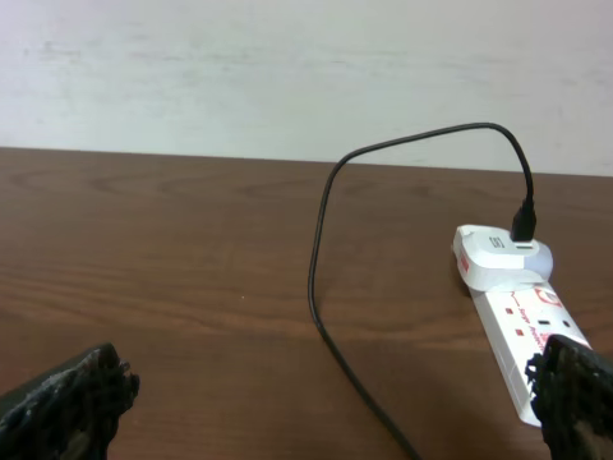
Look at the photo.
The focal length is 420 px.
What's the remaining forward stroke to the white adapter at [506, 267]? A rough figure will do.
~211 millimetres
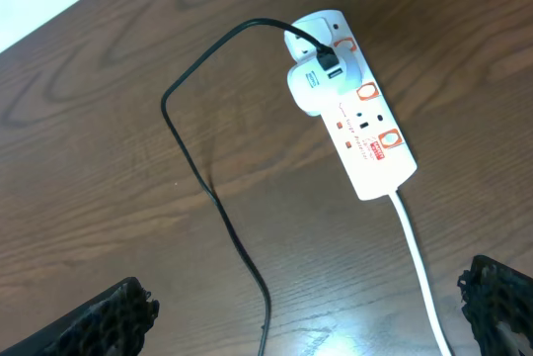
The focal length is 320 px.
What's the remaining forward stroke to the white adapter at [338, 93]? A rough figure will do.
~236 millimetres
